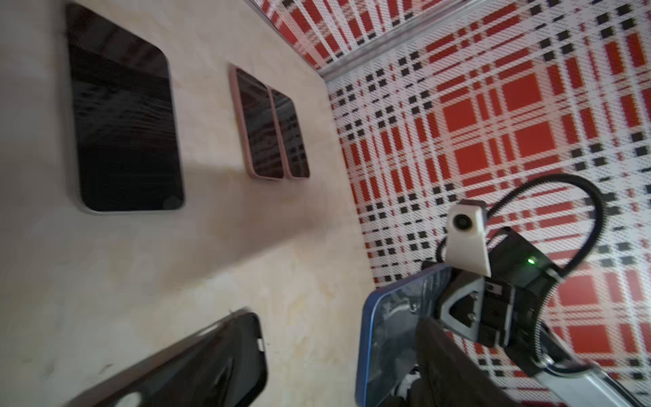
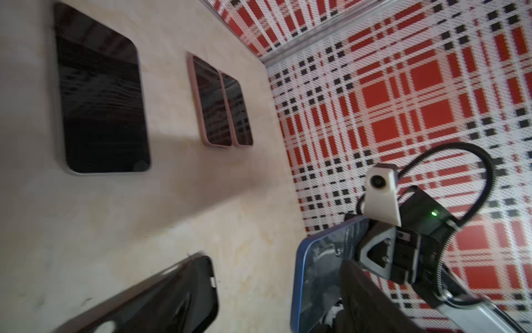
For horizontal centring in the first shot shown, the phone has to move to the right.
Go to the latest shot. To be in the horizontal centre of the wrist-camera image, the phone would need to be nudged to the right.
